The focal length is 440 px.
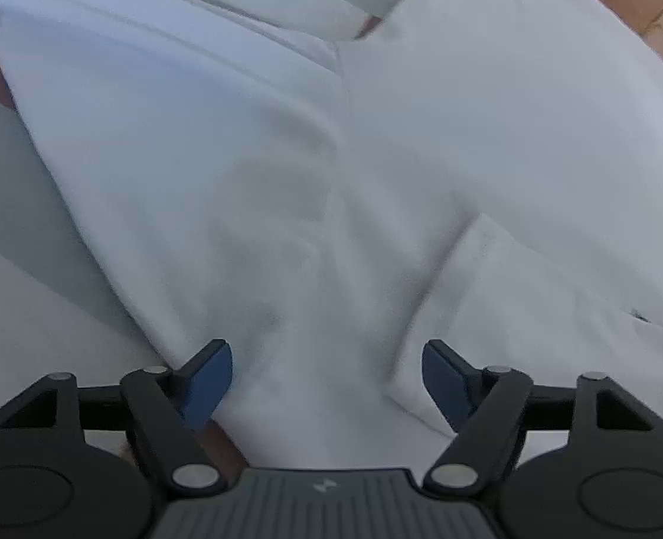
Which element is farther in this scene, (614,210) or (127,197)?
(614,210)

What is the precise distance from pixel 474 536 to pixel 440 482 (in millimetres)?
13

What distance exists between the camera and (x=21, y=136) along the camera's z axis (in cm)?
18.9

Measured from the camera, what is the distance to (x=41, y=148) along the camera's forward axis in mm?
191

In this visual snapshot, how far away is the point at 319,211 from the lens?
0.214 meters

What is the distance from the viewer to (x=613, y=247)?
0.935 feet

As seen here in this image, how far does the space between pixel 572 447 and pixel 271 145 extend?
197 millimetres

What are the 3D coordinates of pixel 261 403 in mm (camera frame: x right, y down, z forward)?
(-30, 58, 180)

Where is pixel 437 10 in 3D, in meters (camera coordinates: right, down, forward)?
(0.089, -0.212, 0.309)

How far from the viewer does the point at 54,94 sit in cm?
20.2

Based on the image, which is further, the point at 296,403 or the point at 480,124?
the point at 480,124

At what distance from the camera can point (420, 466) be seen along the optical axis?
0.627 ft

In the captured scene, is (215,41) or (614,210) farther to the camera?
(614,210)

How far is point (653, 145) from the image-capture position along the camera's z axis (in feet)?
1.189

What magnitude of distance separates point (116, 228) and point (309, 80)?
0.138 metres

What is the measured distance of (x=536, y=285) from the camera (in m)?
0.248

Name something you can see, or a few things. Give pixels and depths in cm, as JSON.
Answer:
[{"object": "white garment", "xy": [258, 146], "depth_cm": 22.0}]

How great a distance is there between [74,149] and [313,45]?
16.1 cm
